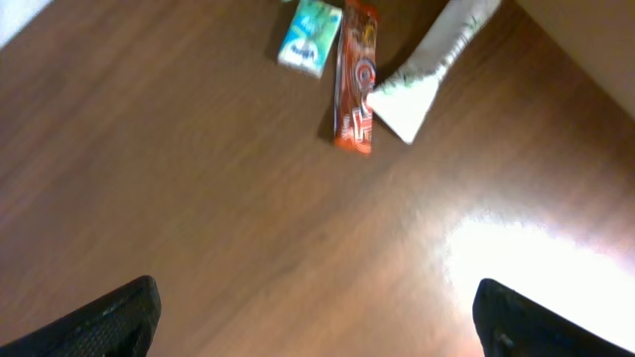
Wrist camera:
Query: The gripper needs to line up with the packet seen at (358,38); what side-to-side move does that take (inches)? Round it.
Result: 2 in right.
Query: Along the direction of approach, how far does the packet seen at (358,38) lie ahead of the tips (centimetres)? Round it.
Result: 33 cm.
